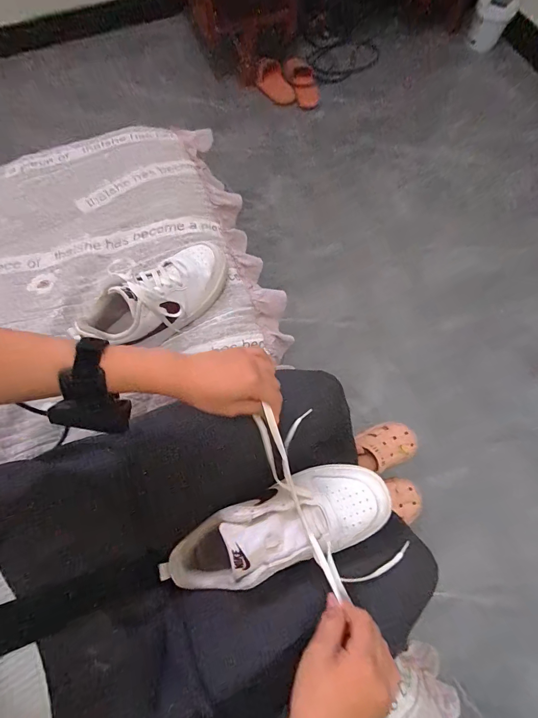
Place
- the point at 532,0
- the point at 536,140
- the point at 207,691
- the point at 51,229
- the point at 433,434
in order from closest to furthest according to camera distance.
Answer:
the point at 207,691 → the point at 51,229 → the point at 433,434 → the point at 536,140 → the point at 532,0

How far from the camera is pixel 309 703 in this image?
268 mm

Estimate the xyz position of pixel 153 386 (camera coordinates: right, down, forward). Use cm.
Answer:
(-10.8, 2.6, 33.0)

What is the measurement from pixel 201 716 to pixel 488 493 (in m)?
0.85

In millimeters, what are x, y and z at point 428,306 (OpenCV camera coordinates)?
(497, -163, 1101)

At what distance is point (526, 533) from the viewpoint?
2.802 feet

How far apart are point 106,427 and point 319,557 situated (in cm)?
25.8

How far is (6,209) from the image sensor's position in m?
0.61

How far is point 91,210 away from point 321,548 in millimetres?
640

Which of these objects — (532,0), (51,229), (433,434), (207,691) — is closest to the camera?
(207,691)

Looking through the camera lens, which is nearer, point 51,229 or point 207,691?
point 207,691

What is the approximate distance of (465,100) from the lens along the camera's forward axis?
1656 mm

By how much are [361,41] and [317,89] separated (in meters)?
0.31

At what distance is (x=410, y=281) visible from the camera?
3.769ft

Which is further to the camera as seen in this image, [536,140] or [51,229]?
[536,140]

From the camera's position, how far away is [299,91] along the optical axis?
146.4 cm

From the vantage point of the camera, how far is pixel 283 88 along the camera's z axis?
1.44m

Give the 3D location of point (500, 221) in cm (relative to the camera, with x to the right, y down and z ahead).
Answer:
(83.4, -49.5, 127.0)

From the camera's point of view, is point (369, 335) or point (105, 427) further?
point (369, 335)

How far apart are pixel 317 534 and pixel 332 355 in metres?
0.66

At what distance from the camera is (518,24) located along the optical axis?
1.47 m

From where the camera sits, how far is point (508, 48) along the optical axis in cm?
152.4

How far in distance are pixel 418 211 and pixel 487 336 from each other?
1.695 feet
